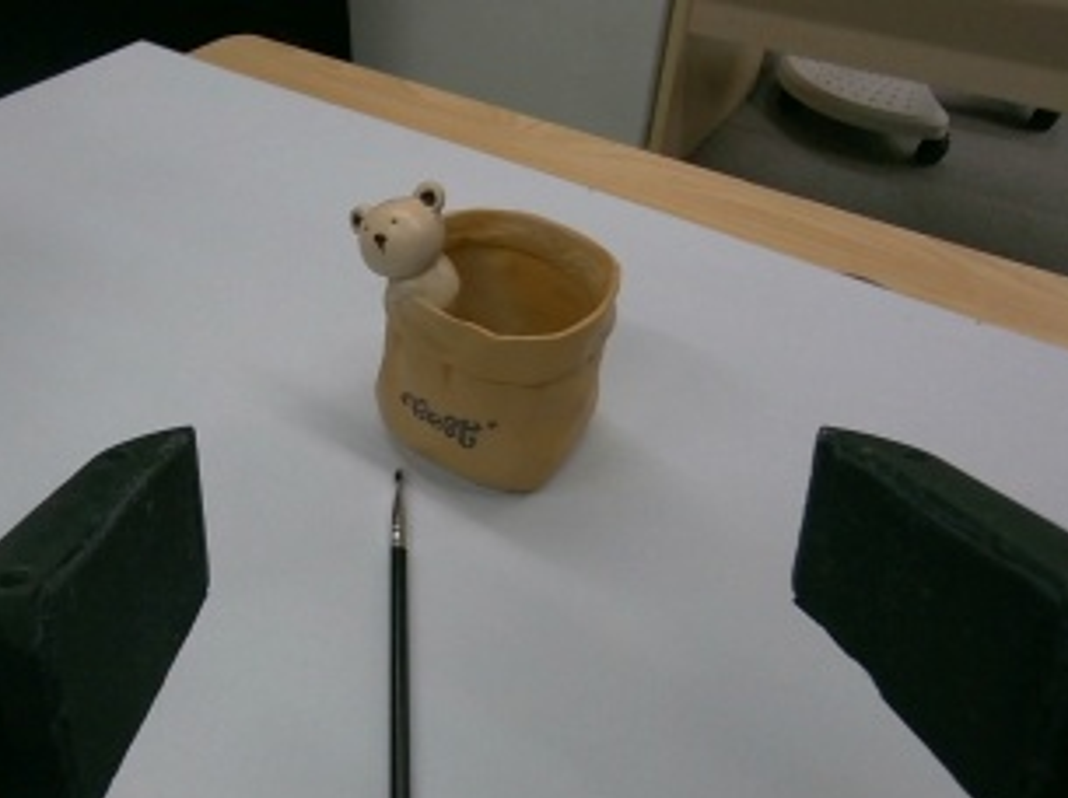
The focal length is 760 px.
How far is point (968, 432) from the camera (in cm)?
30.1
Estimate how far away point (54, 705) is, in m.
0.07
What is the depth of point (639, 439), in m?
0.30
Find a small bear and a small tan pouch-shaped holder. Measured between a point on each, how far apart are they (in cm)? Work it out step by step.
Small bear: pixel (393, 225), depth ≈ 23.0 cm
Small tan pouch-shaped holder: pixel (488, 376), depth ≈ 24.1 cm
Difference across the image ≈ 5.4 cm
Depth difference = 24.1 - 23.0 = 1.1 cm
Straight-line distance = √(difference across the image² + depth difference²) = √(5.4² + 1.1²) = 5.5 cm
